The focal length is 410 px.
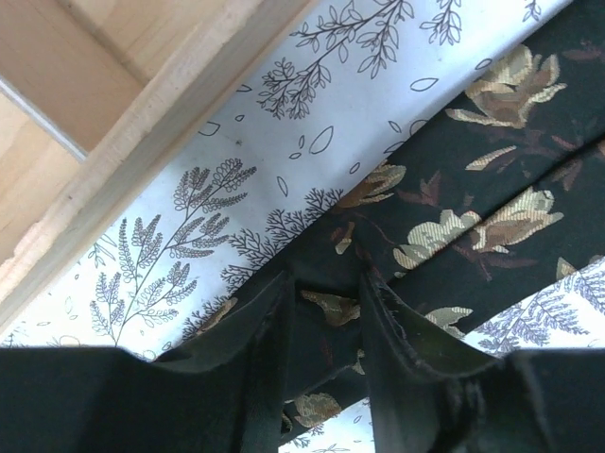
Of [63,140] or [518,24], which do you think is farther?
[518,24]

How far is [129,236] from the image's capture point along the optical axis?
160 millimetres

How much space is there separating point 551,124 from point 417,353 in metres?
0.09

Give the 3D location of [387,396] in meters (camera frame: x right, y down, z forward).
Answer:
(0.016, 0.032, 0.075)

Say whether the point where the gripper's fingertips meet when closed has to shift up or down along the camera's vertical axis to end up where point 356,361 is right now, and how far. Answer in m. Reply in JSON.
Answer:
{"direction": "down", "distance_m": 0.032}

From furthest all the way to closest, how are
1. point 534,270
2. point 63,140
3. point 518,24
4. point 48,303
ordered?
point 48,303 → point 534,270 → point 518,24 → point 63,140

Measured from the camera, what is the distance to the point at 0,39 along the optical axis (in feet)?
0.31

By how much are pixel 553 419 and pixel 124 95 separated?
12.4 cm

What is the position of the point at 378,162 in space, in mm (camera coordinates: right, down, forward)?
(25, -21, 134)

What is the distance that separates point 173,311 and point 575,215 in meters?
0.15

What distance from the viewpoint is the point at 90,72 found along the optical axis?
11.3 cm

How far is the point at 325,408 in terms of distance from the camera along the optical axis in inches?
6.52

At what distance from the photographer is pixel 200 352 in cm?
7.7

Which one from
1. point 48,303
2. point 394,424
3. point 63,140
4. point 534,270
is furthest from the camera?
point 48,303

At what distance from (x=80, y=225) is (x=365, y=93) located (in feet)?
0.29

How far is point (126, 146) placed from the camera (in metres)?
0.09

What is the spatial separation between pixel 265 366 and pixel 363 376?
0.293 feet

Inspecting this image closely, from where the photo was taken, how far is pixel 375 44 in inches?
4.74

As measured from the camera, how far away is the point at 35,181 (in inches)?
5.95

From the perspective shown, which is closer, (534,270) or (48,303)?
(534,270)

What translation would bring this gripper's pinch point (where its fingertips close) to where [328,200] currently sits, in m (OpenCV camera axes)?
(0.000, -0.029, -0.007)

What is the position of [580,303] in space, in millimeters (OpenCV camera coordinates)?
(103, 28, 143)

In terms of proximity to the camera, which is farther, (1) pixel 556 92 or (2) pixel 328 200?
(2) pixel 328 200

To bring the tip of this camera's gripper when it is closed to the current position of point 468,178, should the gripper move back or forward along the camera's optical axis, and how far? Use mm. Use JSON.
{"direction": "back", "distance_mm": 22}

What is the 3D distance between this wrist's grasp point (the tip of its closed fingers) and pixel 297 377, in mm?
40

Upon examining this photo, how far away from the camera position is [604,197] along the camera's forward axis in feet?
0.40

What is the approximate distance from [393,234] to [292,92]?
5.7 cm
